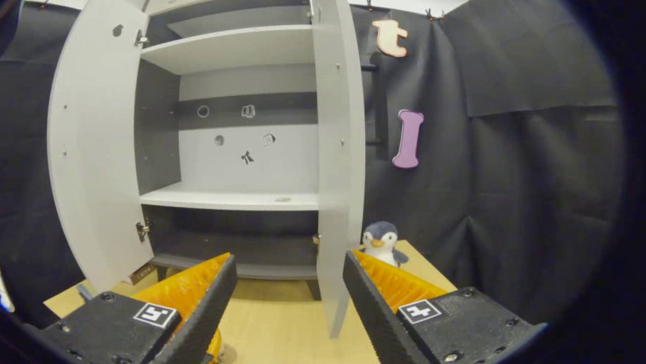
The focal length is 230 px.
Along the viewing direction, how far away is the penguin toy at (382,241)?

Roughly 27.3 in from the viewpoint.

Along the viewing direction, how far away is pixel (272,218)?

Roughly 31.3 in from the viewpoint.

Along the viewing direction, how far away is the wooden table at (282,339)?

Roughly 16.2 in from the viewpoint.

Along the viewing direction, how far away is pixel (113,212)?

Roughly 13.6 in from the viewpoint.

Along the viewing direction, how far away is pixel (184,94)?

Roughly 25.3 in from the viewpoint.

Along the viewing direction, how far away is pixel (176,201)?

Roughly 18.8 in from the viewpoint.

